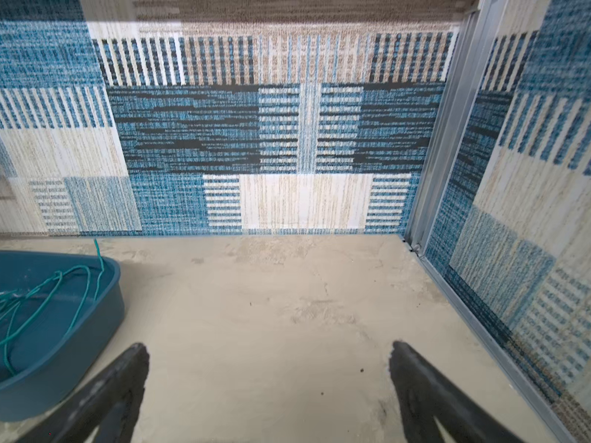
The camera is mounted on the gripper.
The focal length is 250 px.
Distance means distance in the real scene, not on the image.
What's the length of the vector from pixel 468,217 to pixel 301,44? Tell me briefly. Roughly 36.2 centimetres in a straight line.
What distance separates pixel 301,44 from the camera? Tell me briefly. 38.2 centimetres.
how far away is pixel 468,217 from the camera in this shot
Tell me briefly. Somewhere near 42.4 centimetres.
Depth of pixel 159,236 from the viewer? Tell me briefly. It's 50.2 centimetres away.
